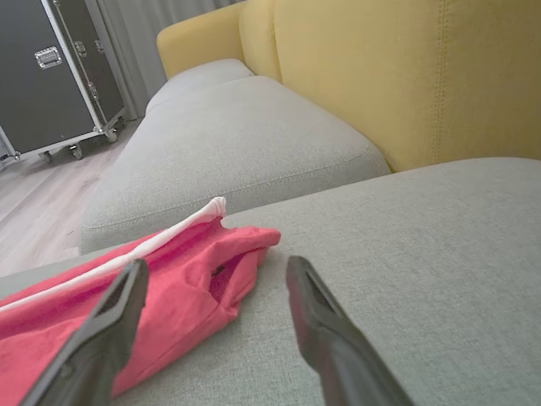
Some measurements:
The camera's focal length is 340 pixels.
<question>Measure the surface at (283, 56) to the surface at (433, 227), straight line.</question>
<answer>1198mm</answer>
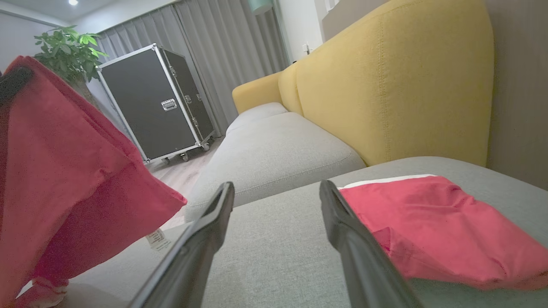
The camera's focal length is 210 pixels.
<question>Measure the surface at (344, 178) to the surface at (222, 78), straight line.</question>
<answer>3371mm</answer>
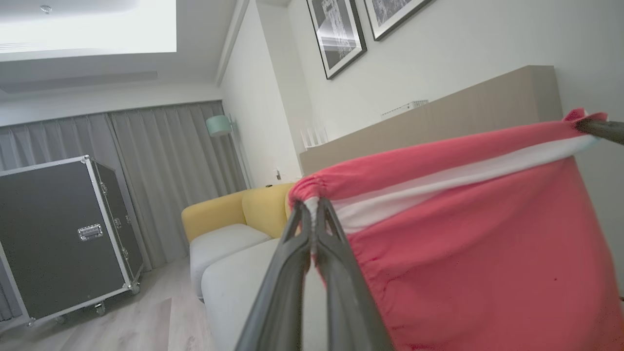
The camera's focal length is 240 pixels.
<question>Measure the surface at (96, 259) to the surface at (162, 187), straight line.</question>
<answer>1342mm</answer>
